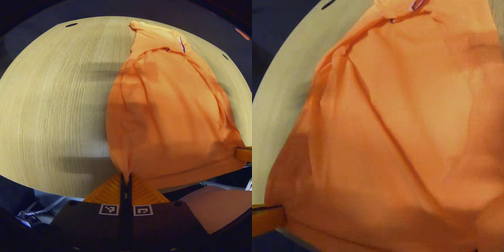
Looking at the spot at pixel x=463, y=82 and the spot at pixel x=483, y=156, the camera sits closer to the spot at pixel x=483, y=156.
The estimated distance from the spot at pixel x=348, y=53 to the spot at pixel x=425, y=164 is 19.7 cm.
The spot at pixel x=391, y=44 is at a depth of 24.2 cm.
The camera depth at the spot at pixel x=348, y=53 is 27.6 cm.
The spot at pixel x=425, y=164 appears at a camera distance of 17.1 cm.
The estimated depth of the spot at pixel x=402, y=40 from the camera is 23.6 cm.
